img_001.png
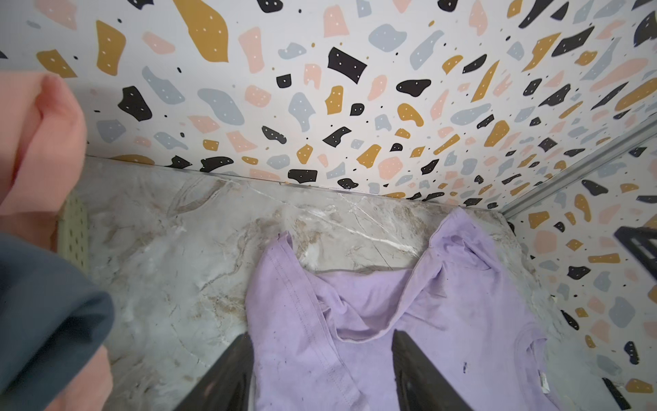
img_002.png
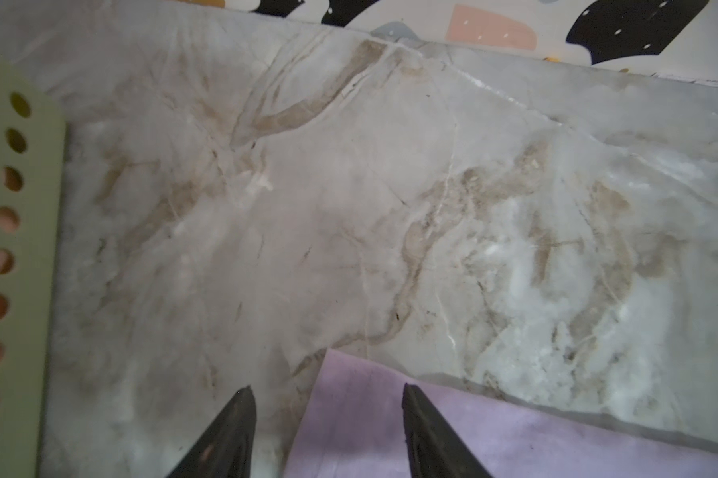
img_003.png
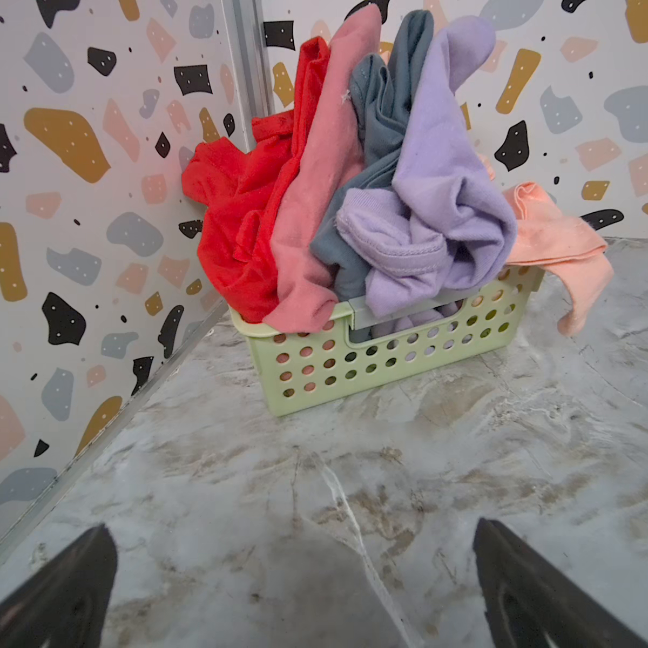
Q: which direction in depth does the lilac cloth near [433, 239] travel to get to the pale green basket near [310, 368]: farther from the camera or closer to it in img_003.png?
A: farther
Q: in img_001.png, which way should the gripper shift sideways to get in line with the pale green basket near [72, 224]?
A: left
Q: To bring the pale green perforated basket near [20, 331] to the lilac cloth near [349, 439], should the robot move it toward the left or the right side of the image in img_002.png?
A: right
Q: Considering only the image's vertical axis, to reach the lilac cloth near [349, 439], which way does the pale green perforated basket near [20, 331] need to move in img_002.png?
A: down
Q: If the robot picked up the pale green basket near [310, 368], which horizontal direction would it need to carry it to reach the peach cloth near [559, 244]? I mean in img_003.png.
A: right
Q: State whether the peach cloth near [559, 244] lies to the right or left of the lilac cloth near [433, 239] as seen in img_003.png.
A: right
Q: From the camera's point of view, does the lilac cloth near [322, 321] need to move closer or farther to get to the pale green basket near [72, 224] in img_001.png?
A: closer
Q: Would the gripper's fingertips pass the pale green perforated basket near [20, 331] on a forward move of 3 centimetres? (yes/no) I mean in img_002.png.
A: yes
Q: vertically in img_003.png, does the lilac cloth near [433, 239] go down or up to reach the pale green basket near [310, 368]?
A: down
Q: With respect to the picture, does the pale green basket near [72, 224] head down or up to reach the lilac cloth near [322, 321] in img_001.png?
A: down
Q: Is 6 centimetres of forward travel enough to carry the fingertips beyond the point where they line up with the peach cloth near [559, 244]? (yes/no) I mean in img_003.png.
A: no
